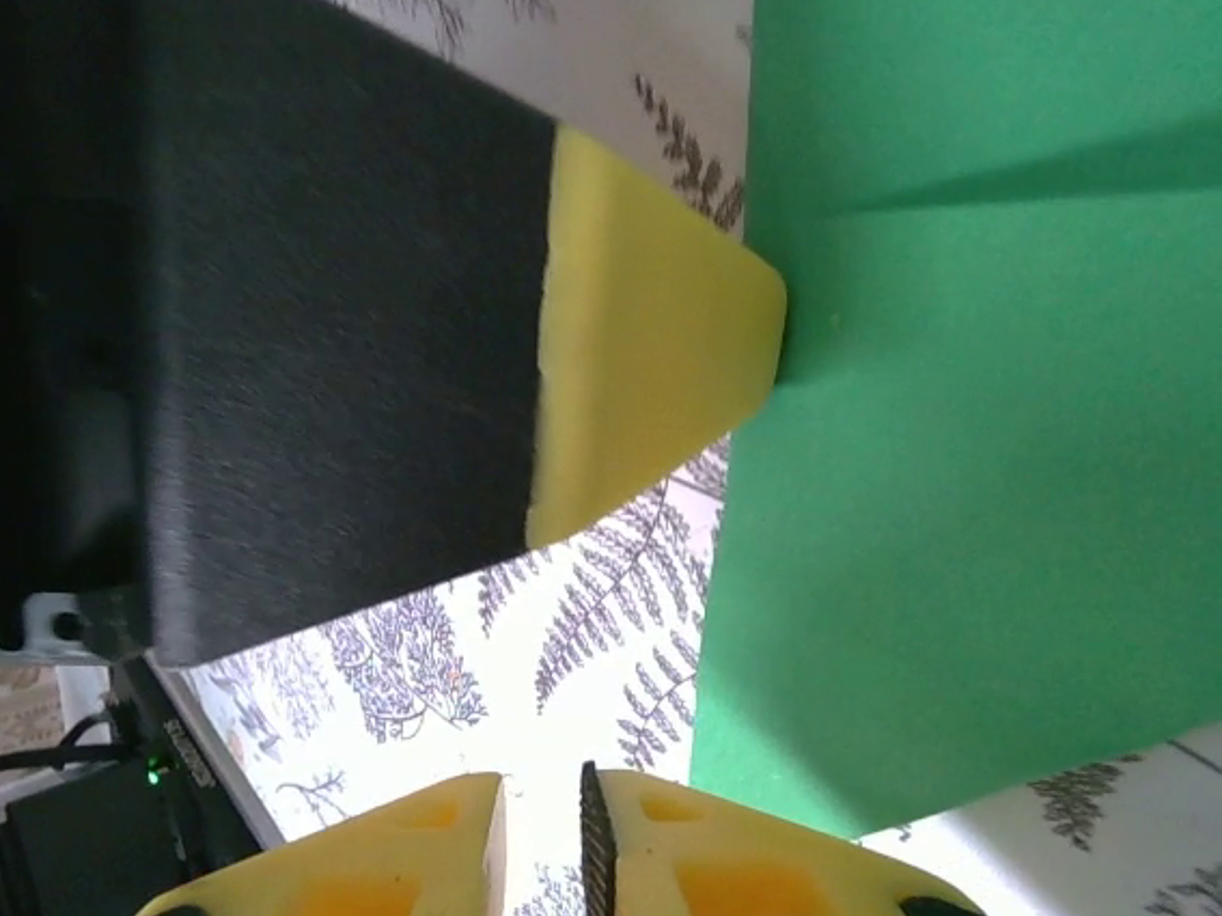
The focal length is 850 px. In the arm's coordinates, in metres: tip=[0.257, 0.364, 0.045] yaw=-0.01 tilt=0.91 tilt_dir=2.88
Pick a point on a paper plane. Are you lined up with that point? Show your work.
Paper plane: pixel (964, 509)
Spot straight below the gripper: (740, 710)
Gap right in the picture ≈ 0.027 m
Gap up in the picture ≈ 0.034 m
Picture right, in the arm's axes = (cos(yaw), sin(yaw)) = (cos(-0.01), sin(-0.01)) = (1.000, -0.010)
Picture up, in the arm's axes = (-sin(yaw), cos(yaw)) = (0.010, 1.000)
Move = gap right * picture right + gap up * picture up = 0.027 * (1.000, -0.010) + 0.034 * (0.010, 1.000) = (0.027, 0.034) m
Goal = tip + move = (0.257, 0.364) + (0.027, 0.034) = (0.284, 0.398) m
Distance to move = sqrt(0.027^2 + 0.034^2) = 0.043 m
Lined up (within 0.02 m)? 0.043 >= 0.02, so no
